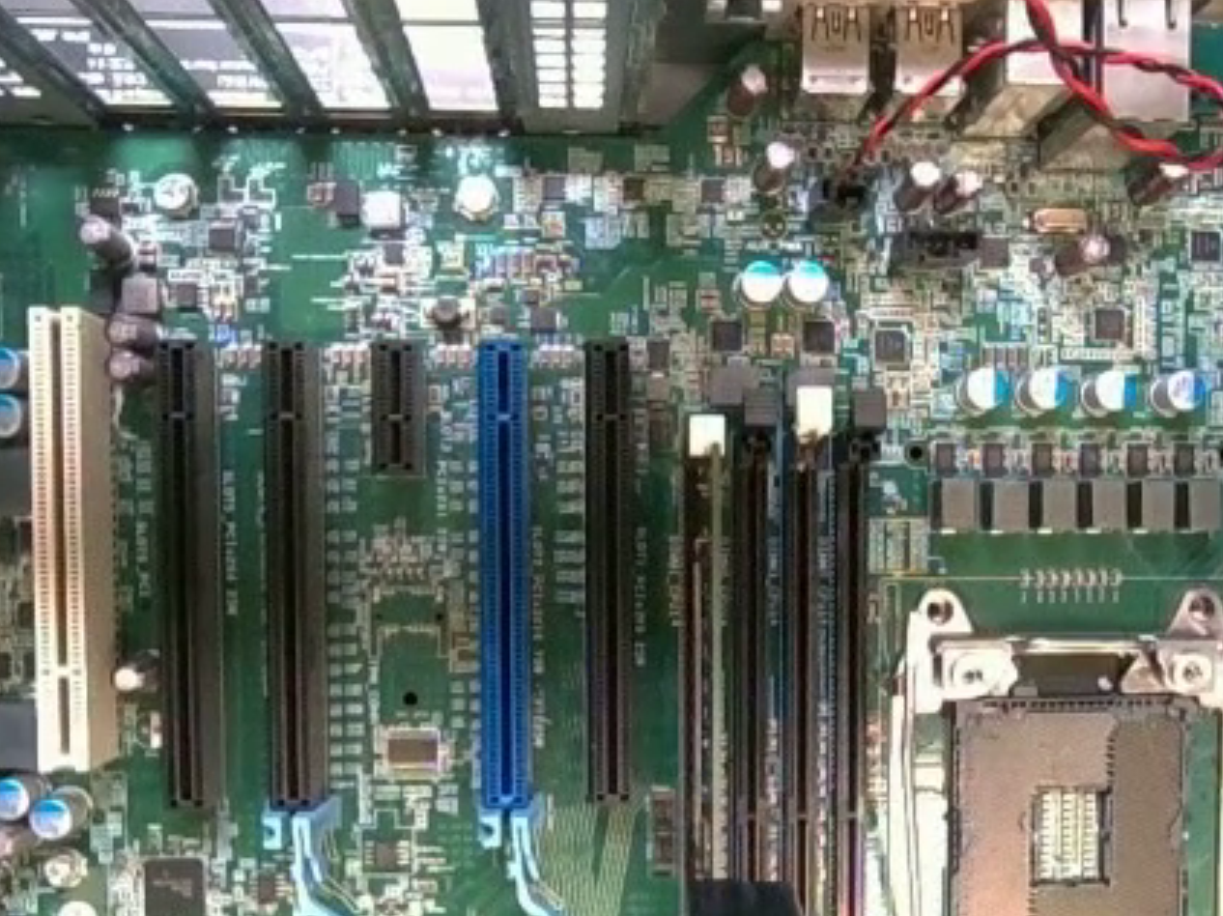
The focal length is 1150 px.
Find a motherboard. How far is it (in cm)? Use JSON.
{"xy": [476, 543], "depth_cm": 22.9}
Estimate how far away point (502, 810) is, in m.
0.22
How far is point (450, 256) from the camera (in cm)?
22.6
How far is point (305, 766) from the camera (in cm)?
21.9
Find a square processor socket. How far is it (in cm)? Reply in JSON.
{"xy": [1065, 789], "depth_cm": 23.7}
